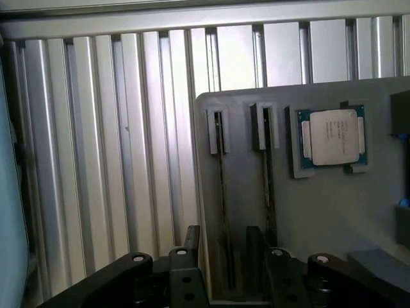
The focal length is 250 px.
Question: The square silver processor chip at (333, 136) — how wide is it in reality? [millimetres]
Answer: 38 mm

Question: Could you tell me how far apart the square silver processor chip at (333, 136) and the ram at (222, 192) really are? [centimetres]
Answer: 9.8 cm

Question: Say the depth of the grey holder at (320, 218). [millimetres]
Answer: 212 mm

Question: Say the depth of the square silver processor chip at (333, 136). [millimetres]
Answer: 195 mm

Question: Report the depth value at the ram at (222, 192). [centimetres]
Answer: 20.9 cm

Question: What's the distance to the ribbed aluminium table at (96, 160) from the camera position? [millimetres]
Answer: 220 mm

